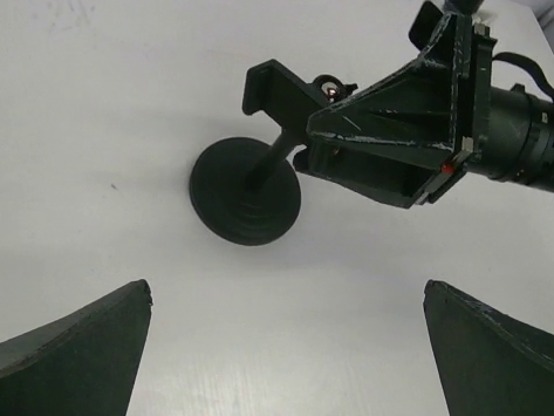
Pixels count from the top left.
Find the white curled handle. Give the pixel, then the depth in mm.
White curled handle not visible

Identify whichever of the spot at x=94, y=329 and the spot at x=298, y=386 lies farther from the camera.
spot at x=298, y=386

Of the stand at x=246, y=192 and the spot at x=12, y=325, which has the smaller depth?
spot at x=12, y=325

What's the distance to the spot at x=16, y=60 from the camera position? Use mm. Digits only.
424

